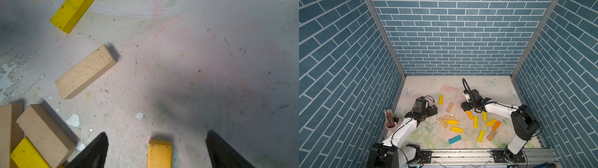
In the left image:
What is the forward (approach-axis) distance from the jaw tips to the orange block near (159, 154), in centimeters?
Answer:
Around 1.9 cm
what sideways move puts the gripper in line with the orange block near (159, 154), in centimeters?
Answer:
0.7 cm right
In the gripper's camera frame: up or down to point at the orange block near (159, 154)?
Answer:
Down
